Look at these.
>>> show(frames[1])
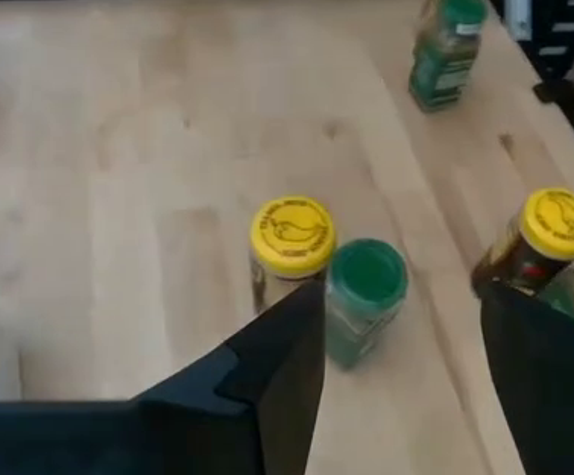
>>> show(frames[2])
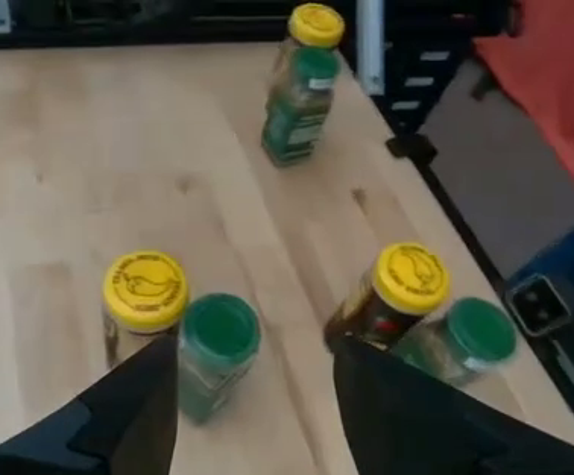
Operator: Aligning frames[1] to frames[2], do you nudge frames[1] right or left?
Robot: left
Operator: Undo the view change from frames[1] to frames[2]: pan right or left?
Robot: left
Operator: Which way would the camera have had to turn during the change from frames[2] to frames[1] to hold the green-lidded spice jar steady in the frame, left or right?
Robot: right
